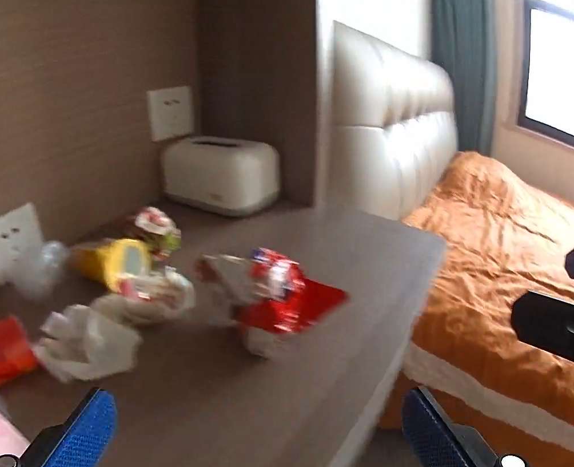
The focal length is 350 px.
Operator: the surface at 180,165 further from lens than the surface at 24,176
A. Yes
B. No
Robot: A. Yes
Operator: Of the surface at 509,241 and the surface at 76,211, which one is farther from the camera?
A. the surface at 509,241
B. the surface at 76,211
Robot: A. the surface at 509,241
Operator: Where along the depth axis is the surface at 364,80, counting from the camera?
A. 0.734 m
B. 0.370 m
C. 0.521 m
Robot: A. 0.734 m
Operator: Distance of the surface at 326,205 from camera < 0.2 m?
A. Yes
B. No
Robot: B. No
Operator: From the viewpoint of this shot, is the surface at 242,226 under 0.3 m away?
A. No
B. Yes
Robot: A. No
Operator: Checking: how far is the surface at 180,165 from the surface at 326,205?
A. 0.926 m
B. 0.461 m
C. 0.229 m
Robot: C. 0.229 m
